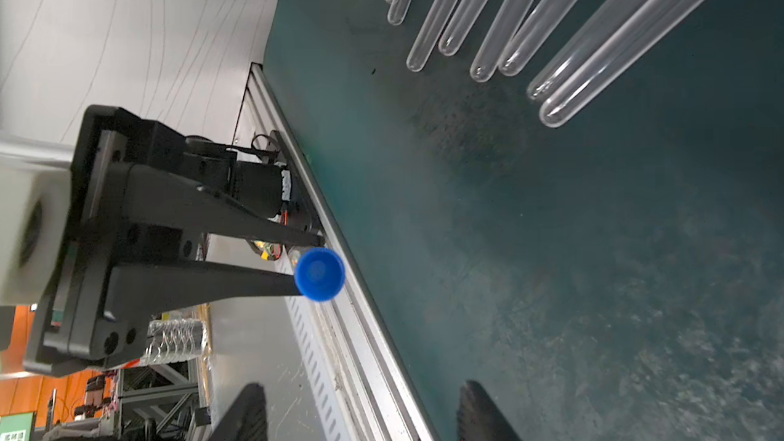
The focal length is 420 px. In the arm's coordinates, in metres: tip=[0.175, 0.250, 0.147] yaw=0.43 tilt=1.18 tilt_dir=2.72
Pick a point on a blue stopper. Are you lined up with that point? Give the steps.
Blue stopper: pixel (321, 267)
Where the gripper would land, going straight down: (656, 371)
Offset right in the picture: about -0.066 m
Offset up in the picture: about 0.037 m
Picture right, in the arm's axes = (cos(yaw), sin(yaw)) = (cos(0.43), sin(0.43)) = (0.909, 0.417)
Picture up, in the arm's axes = (-sin(yaw), cos(yaw)) = (-0.417, 0.909)
Move = offset right * picture right + offset up * picture up = -0.066 * (0.909, 0.417) + 0.037 * (-0.417, 0.909) = (-0.075, 0.006) m
Target = tip + move = (0.175, 0.250) + (-0.075, 0.006) = (0.100, 0.256) m
Distance to move = sqrt((-0.075)^2 + 0.006^2) = 0.075 m
Lined up (within 0.02 m)? 0.075 >= 0.02, so no
